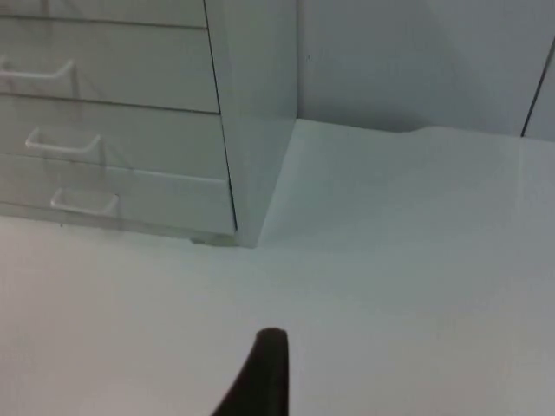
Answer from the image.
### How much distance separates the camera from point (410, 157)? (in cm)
From the lens, point (410, 157) is about 69 cm away.

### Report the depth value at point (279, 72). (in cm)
The range from the camera to point (279, 72) is 62 cm.

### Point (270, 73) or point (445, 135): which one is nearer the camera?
Of the two, point (270, 73) and point (445, 135), the one nearest the camera is point (270, 73).

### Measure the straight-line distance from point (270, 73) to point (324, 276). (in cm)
The straight-line distance between point (270, 73) and point (324, 276) is 23 cm.

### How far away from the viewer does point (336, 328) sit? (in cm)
Point (336, 328) has a depth from the camera of 51 cm.

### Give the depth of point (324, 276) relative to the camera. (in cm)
Looking through the camera, point (324, 276) is about 55 cm away.

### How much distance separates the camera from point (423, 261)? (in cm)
The estimated depth of point (423, 261) from the camera is 56 cm.

